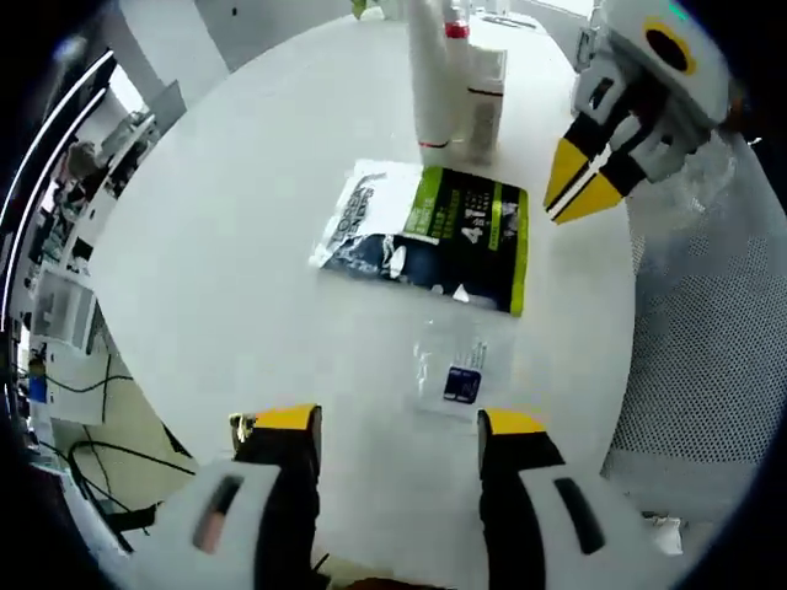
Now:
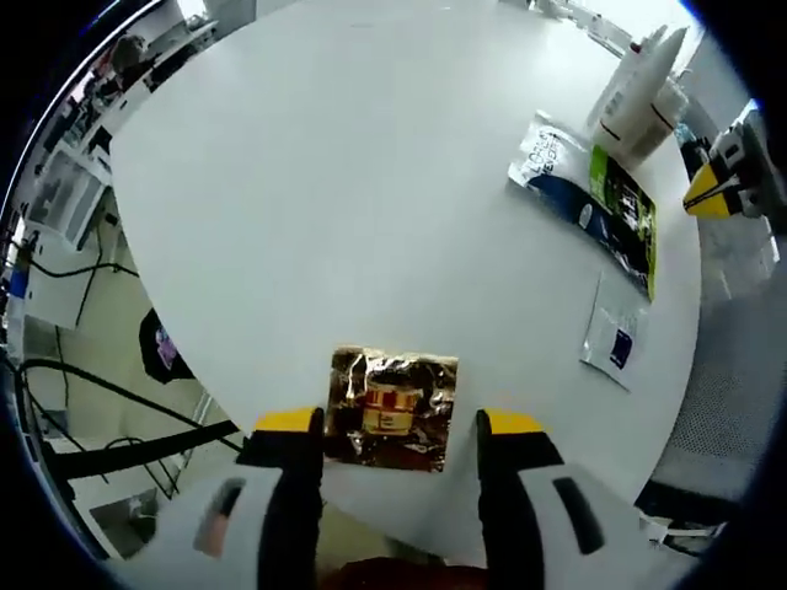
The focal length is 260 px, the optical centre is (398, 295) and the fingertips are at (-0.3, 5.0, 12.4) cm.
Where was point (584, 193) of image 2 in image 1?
[396, 237]
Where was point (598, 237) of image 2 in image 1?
[415, 280]
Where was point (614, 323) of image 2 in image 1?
[446, 363]
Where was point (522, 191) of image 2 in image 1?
[329, 269]
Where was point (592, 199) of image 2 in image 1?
[406, 239]
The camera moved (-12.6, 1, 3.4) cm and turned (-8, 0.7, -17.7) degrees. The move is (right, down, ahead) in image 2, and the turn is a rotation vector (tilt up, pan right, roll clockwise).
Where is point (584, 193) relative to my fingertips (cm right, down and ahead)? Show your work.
Same point in image 1: (396, 237)
Lens distortion: too large to triangulate
Estimated depth ~ 14.7 cm
Right of the camera ~ 14.1 cm
Down from the camera ~ -7.7 cm
From the fingertips = (right, down, depth) - fingertips = (14.1, -7.7, 14.7) - (-0.3, 5.0, 12.4) = (14.4, -12.7, 2.3) cm
Would closing now pinch that exact spot? no
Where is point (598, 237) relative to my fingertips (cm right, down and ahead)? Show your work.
Same point in image 1: (415, 280)
Lens distortion: too large to triangulate
Estimated depth ~ 14.1 cm
Right of the camera ~ 14.3 cm
Down from the camera ~ -4.1 cm
From the fingertips = (right, down, depth) - fingertips = (14.3, -4.1, 14.1) - (-0.3, 5.0, 12.4) = (14.6, -9.1, 1.7) cm
Would closing now pinch that exact spot? no
